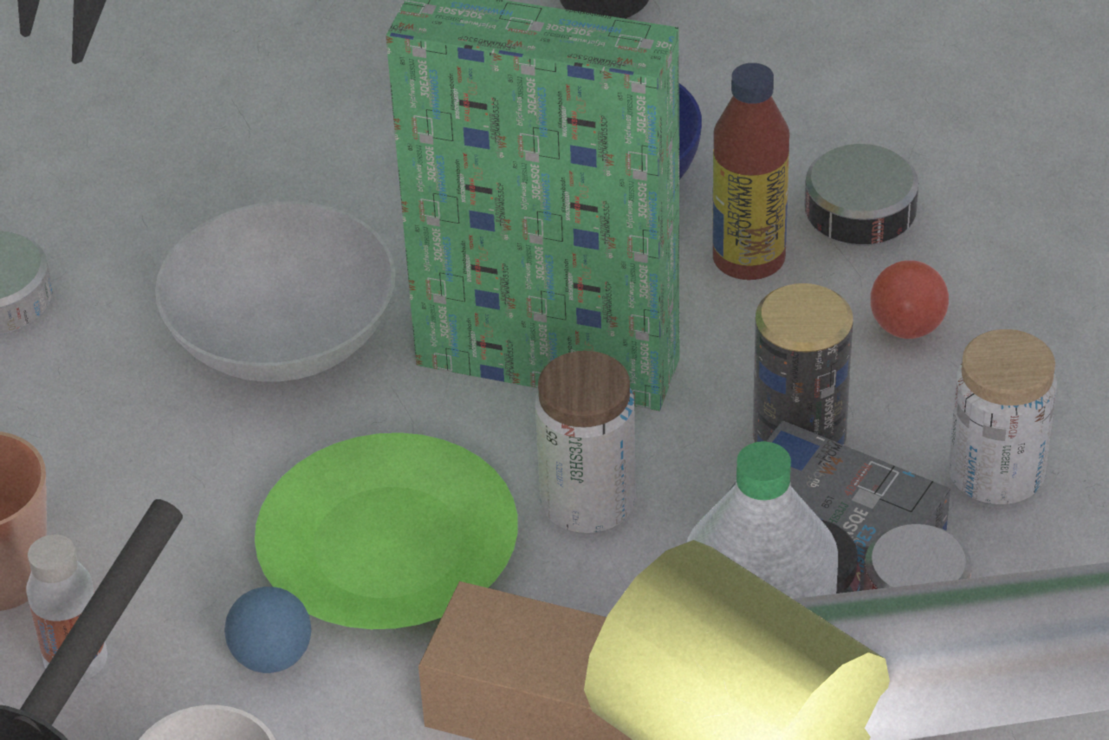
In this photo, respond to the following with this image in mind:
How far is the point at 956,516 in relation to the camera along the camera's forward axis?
2004 millimetres

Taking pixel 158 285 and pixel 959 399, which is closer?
pixel 959 399

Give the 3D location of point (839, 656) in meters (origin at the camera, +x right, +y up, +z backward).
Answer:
(0.139, -0.139, -1.418)

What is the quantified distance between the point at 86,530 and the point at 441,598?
0.261 meters

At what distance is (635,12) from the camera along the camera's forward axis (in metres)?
2.402

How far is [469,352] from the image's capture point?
2098 mm

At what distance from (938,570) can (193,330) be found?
24.22 inches

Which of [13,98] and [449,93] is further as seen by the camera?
[13,98]

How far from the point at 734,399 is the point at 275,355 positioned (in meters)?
0.336

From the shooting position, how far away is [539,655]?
6.061 feet

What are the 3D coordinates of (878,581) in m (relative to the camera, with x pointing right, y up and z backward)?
(0.200, -0.131, -1.808)

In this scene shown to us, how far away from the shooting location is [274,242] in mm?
2184

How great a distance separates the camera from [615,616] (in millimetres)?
1450

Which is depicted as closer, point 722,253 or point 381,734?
point 381,734

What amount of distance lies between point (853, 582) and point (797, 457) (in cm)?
18.0

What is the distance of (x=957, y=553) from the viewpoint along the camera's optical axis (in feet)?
5.969

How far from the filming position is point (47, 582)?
6.118 feet
